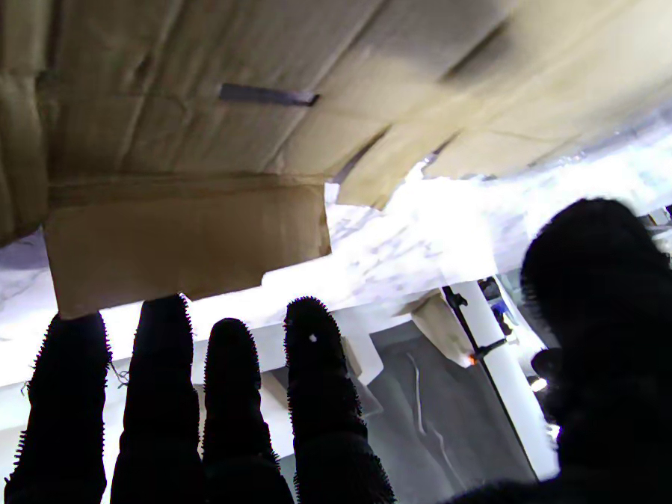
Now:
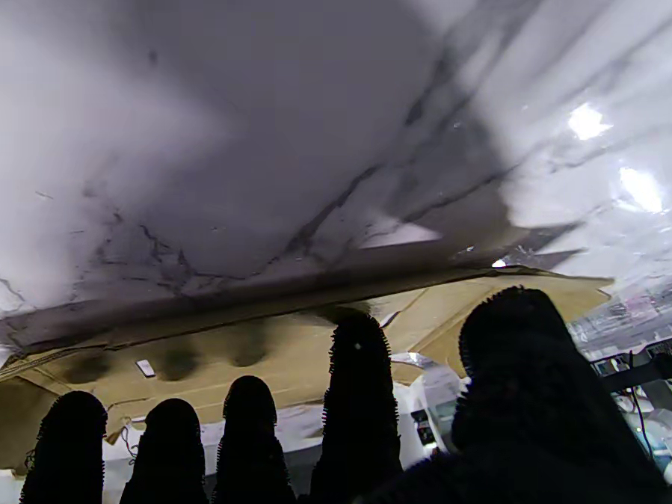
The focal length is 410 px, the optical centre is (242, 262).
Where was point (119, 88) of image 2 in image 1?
out of view
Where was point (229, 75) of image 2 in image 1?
out of view
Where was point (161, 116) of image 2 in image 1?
out of view
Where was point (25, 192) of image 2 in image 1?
out of view
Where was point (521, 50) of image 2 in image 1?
out of view
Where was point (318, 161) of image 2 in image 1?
out of view
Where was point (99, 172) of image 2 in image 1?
out of view
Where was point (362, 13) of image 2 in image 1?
out of view
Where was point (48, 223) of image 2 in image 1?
out of view
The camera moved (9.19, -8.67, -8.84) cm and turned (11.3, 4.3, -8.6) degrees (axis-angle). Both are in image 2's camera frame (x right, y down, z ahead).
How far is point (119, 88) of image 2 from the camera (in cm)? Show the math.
Same point in image 1: out of view, so can't triangulate
Depth by eye ≈ 5.5 cm
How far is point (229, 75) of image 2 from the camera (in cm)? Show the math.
Same point in image 1: out of view, so can't triangulate
Depth by eye ≈ 5.6 cm
